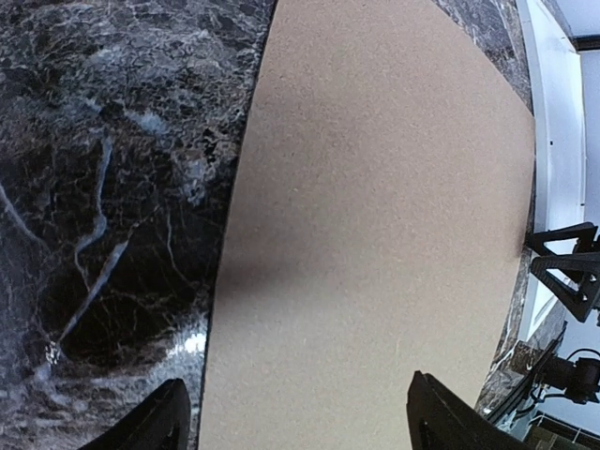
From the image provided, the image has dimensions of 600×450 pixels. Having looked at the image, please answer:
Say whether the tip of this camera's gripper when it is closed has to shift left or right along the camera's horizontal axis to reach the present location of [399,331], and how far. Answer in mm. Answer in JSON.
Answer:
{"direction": "right", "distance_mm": 60}

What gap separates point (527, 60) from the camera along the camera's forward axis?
0.25m

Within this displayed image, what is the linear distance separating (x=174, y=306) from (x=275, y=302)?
0.132 ft

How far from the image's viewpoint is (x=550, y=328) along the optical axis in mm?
450

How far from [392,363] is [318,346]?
63mm

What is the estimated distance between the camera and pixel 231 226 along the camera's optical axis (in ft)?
0.37

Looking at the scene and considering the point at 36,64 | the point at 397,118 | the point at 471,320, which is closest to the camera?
the point at 36,64

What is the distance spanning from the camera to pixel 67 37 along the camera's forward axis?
0.243ft

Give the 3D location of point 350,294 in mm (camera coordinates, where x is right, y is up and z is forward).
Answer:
(27, -32, 148)

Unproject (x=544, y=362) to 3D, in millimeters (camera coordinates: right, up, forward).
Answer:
(494, -267, 455)

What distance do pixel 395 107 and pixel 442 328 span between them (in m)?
0.15

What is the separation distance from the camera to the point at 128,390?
0.327ft

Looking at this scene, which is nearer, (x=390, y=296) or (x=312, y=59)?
(x=312, y=59)

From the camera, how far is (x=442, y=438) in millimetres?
66

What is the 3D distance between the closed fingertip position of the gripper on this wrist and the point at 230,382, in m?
0.04

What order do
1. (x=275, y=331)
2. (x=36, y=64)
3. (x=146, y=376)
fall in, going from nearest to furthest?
(x=36, y=64) → (x=146, y=376) → (x=275, y=331)

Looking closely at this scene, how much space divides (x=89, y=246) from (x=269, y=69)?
90 mm

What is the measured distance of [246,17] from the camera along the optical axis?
104mm

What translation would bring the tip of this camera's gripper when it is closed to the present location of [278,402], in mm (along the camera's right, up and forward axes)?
(-9, -28, 43)

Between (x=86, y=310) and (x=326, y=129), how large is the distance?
0.376ft

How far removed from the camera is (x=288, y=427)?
140 millimetres

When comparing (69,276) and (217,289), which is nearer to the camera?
(69,276)

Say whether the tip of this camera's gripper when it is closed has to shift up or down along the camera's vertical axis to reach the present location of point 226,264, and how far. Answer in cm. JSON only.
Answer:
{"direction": "up", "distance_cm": 4.0}

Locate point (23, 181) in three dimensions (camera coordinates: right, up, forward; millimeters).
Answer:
(-83, 14, 75)

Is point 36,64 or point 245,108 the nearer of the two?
point 36,64

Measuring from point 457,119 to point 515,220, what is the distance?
14.0 centimetres

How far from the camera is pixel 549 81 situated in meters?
0.28
